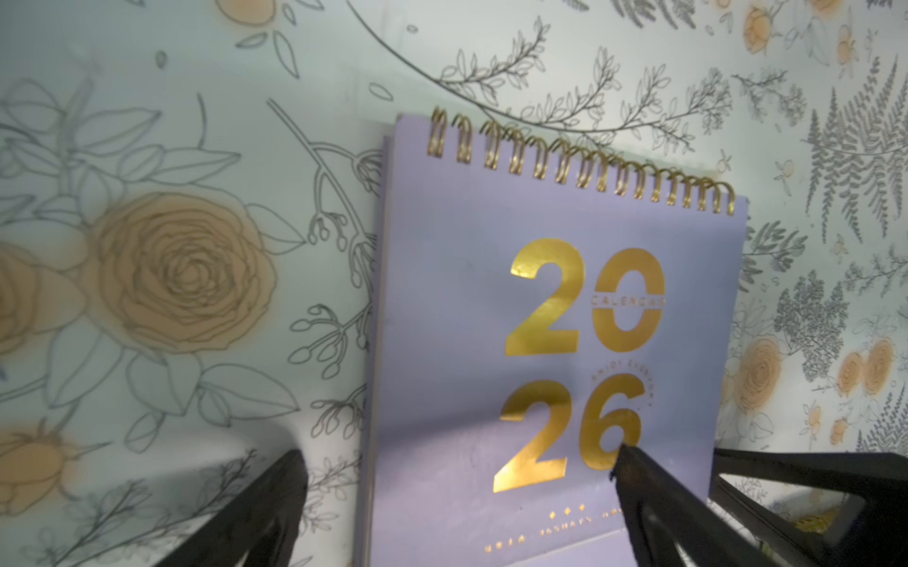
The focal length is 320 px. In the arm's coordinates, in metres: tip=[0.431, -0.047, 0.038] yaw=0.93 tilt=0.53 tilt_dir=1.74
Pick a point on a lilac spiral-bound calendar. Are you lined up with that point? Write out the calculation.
Lilac spiral-bound calendar: at (559, 270)
Going straight down, the gripper lands at: (439, 430)
Error right in the picture ≈ 0.047 m
Error up in the picture ≈ 0.051 m
Picture right, in the arm's axes = (cos(yaw), sin(yaw)) = (cos(0.93), sin(0.93)) = (0.598, 0.802)
Picture up, in the arm's axes = (-sin(yaw), cos(yaw)) = (-0.802, 0.598)
Move = error right × picture right + error up × picture up = 0.047 × (0.598, 0.802) + 0.051 × (-0.802, 0.598) = (-0.013, 0.068) m
Goal = tip + move = (0.431, -0.047) + (-0.013, 0.068) = (0.418, 0.021) m
Distance to move = √((-0.013)² + 0.068²) = 0.069 m
Lined up (within 0.02 m)? 0.069 ≥ 0.02, so no
